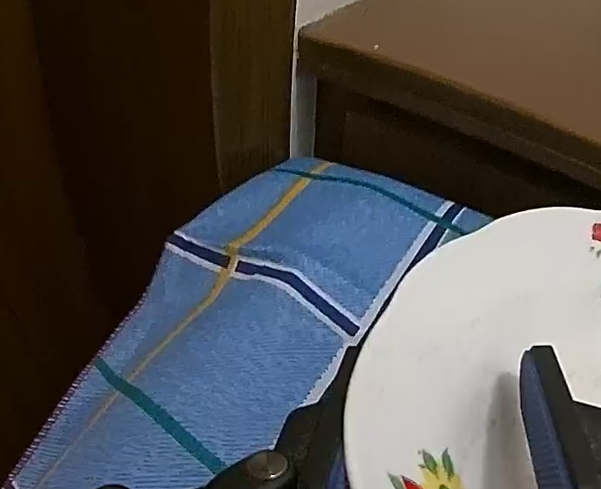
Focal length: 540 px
What's the depth to pixel x=112, y=148, in m? Digits only.
Answer:
0.370
What's the depth to pixel x=447, y=193, in m? Digits only.
Answer:
0.321
What's the depth to pixel x=177, y=1, in m? Digits only.
Answer:
0.251
What's the depth to pixel x=346, y=447, in m? Digits only.
Answer:
0.091
What's the depth to pixel x=112, y=0, in m? Digits only.
Answer:
0.283
What's the depth to pixel x=303, y=293, in m? Digits only.
Answer:
0.223
